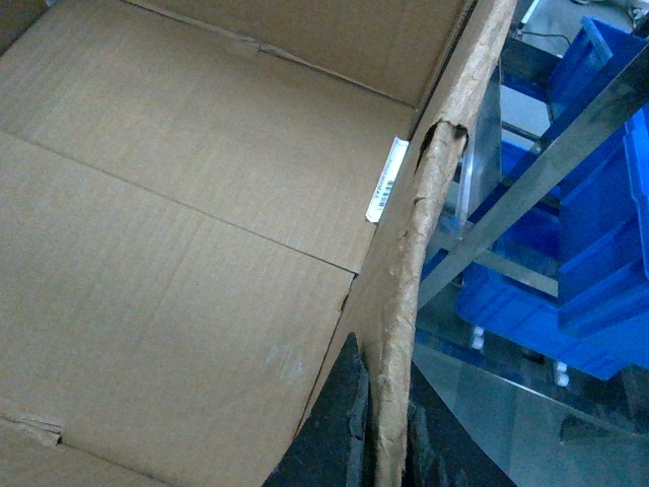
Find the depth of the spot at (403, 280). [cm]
8 centimeters
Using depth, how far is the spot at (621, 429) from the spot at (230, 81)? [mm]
1046 millimeters
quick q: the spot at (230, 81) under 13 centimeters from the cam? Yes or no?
no
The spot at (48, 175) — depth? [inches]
10 inches
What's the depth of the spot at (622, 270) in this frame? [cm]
42 centimeters
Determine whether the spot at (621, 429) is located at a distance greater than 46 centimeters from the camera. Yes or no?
yes
